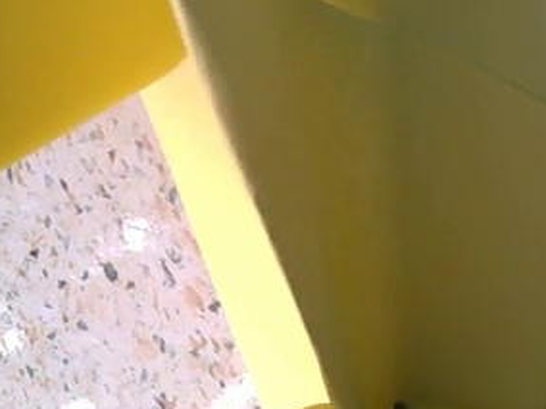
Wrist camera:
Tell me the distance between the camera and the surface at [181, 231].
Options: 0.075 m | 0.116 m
0.116 m
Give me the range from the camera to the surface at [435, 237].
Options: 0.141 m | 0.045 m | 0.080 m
0.080 m
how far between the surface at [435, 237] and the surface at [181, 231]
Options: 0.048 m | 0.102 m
0.048 m
